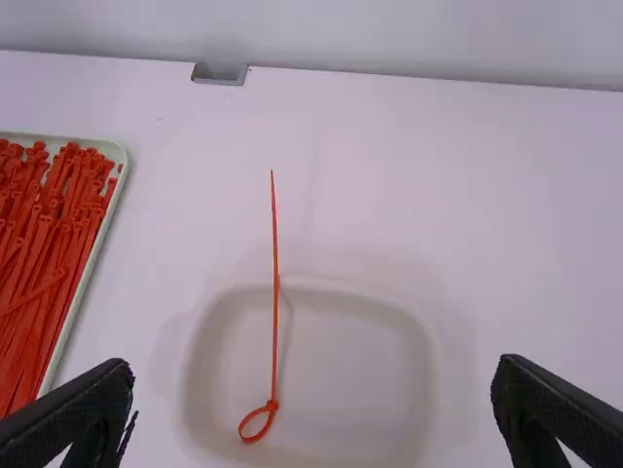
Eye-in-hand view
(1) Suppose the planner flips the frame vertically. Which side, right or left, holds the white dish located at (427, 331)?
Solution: right
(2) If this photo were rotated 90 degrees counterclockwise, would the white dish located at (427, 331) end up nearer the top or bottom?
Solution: top
